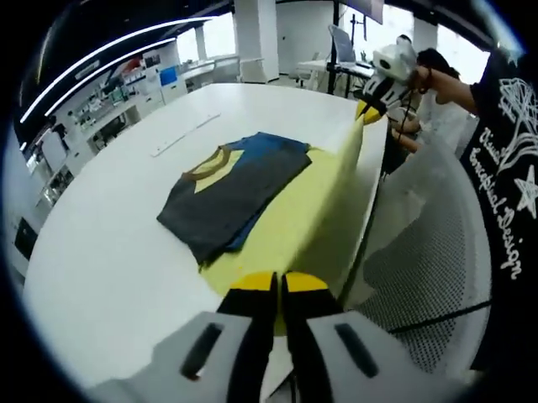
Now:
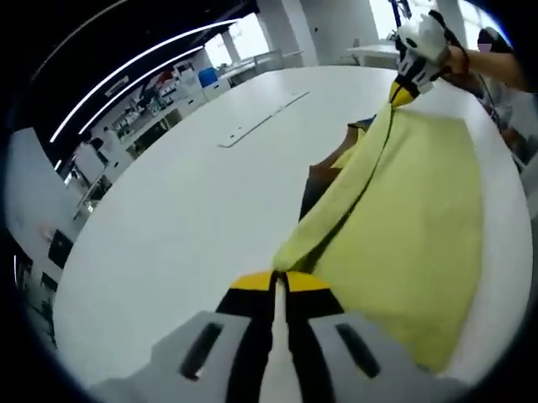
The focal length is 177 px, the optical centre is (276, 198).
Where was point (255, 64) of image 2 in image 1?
[214, 67]
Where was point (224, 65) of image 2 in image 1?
[189, 61]
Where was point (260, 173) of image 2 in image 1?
[163, 175]
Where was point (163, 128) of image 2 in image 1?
[121, 122]
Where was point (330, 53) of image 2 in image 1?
[292, 62]
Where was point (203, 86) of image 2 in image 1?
[163, 85]
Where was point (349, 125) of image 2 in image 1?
[218, 147]
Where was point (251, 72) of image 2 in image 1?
[209, 75]
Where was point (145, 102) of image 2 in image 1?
[109, 89]
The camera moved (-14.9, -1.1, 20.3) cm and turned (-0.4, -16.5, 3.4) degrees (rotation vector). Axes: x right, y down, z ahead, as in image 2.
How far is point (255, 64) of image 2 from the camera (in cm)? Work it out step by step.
In image 1: (214, 67)
Lens distortion: too large to triangulate
Estimated depth ≈ 207.2 cm
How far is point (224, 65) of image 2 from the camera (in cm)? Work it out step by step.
In image 1: (189, 61)
Lens distortion: too large to triangulate
Estimated depth ≈ 390.9 cm
